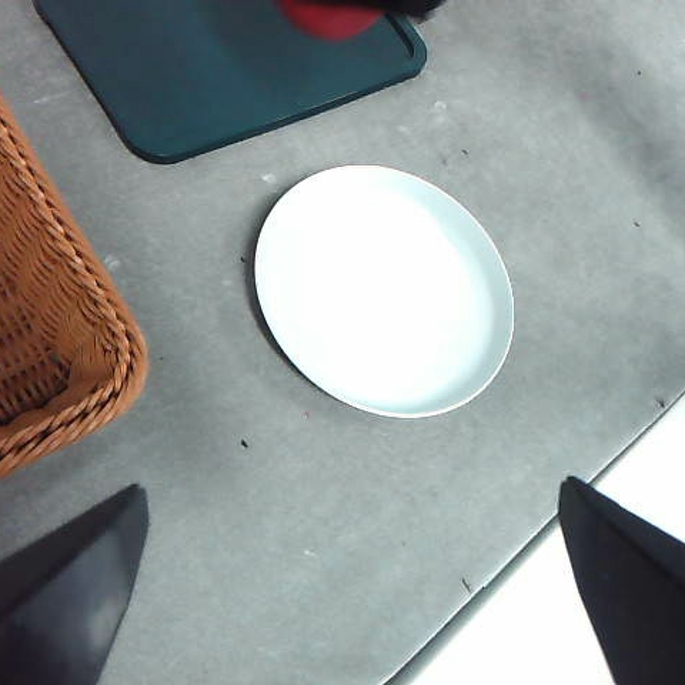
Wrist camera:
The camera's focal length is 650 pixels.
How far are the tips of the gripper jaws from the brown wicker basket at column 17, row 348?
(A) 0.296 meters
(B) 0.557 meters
(A) 0.296 meters
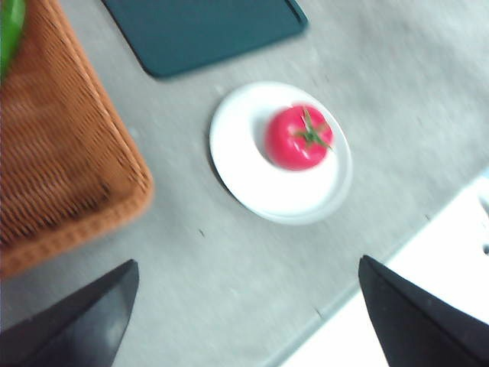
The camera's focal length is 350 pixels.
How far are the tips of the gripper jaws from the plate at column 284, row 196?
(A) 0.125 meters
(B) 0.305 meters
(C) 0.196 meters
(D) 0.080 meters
(B) 0.305 meters
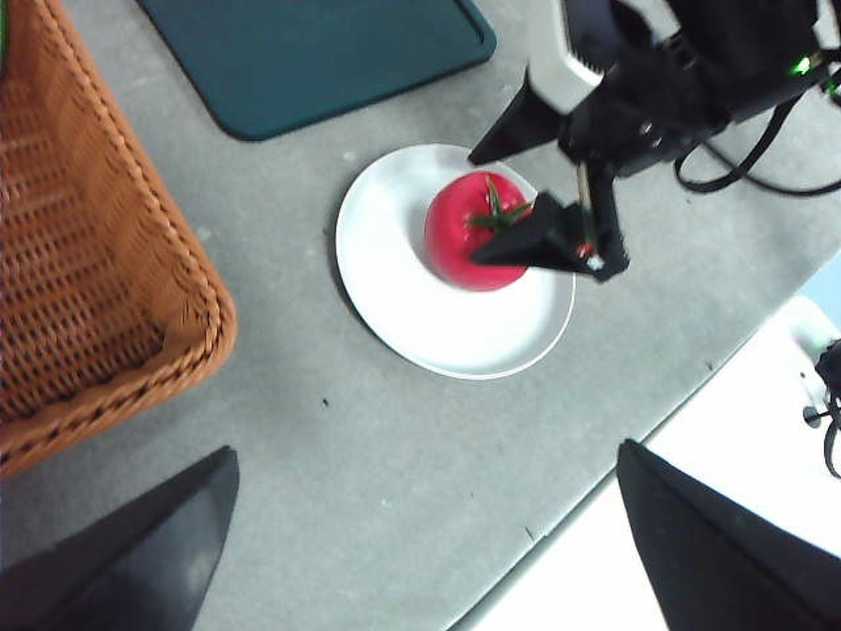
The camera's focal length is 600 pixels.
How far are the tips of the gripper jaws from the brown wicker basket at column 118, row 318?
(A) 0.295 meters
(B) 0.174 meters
(A) 0.295 meters
